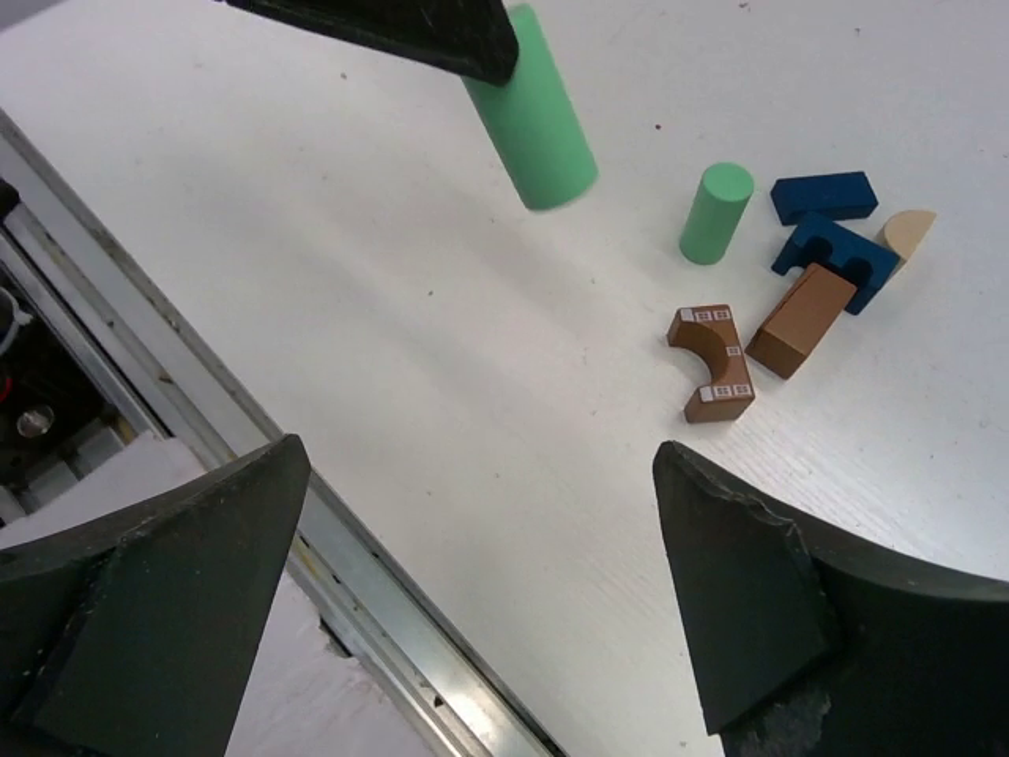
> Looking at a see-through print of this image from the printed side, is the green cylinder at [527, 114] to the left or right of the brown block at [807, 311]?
left
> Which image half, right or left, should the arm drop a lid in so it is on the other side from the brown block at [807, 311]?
left
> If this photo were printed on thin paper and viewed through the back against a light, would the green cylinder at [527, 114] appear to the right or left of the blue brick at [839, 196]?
right
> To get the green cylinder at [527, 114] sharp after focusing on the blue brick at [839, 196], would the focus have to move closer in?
yes
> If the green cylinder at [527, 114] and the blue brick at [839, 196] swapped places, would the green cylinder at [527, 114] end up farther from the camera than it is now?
yes
